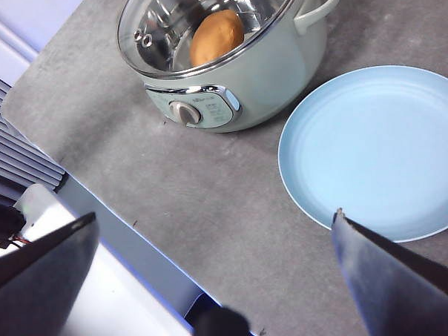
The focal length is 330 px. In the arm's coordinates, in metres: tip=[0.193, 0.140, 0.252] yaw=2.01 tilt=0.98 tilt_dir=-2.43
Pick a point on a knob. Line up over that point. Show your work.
Knob: pixel (185, 113)
Spot straight below the gripper: (308, 308)
Offset right in the picture ≈ -0.098 m
Offset up in the picture ≈ 0.198 m
Picture right, in the arm's axes = (cos(yaw), sin(yaw)) = (cos(2.01), sin(2.01)) = (-0.425, 0.905)
Picture up, in the arm's axes = (-sin(yaw), cos(yaw)) = (-0.905, -0.425)
Move = offset right × picture right + offset up × picture up = -0.098 × (-0.425, 0.905) + 0.198 × (-0.905, -0.425) = (-0.138, -0.173) m
Target = tip + move = (0.193, 0.140) + (-0.138, -0.173) = (0.055, -0.033) m
Distance to move = √((-0.138)² + (-0.173)²) = 0.221 m
Lined up before the move (within 0.02 m)? 0.221 ≥ 0.02, so no
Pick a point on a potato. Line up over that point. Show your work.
Potato: pixel (219, 33)
Spot straight below the gripper: (308, 308)
Offset right in the picture ≈ -0.046 m
Offset up in the picture ≈ 0.285 m
Picture right, in the arm's axes = (cos(yaw), sin(yaw)) = (cos(2.01), sin(2.01)) = (-0.425, 0.905)
Picture up, in the arm's axes = (-sin(yaw), cos(yaw)) = (-0.905, -0.425)
Move = offset right × picture right + offset up × picture up = -0.046 × (-0.425, 0.905) + 0.285 × (-0.905, -0.425) = (-0.238, -0.163) m
Target = tip + move = (0.193, 0.140) + (-0.238, -0.163) = (-0.045, -0.023) m
Distance to move = √((-0.238)² + (-0.163)²) = 0.288 m
Lined up before the move (within 0.02 m)? 0.288 ≥ 0.02, so no
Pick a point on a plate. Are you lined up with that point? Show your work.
Plate: pixel (363, 147)
Spot straight below the gripper: (308, 308)
Offset right in the picture ≈ 0.083 m
Offset up in the picture ≈ 0.156 m
Picture right, in the arm's axes = (cos(yaw), sin(yaw)) = (cos(2.01), sin(2.01)) = (-0.425, 0.905)
Picture up, in the arm's axes = (-sin(yaw), cos(yaw)) = (-0.905, -0.425)
Move = offset right × picture right + offset up × picture up = 0.083 × (-0.425, 0.905) + 0.156 × (-0.905, -0.425) = (-0.176, 0.009) m
Target = tip + move = (0.193, 0.140) + (-0.176, 0.009) = (0.017, 0.149) m
Distance to move = √((-0.176)² + 0.009²) = 0.176 m
Lined up (within 0.02 m)? 0.176 ≥ 0.02, so no
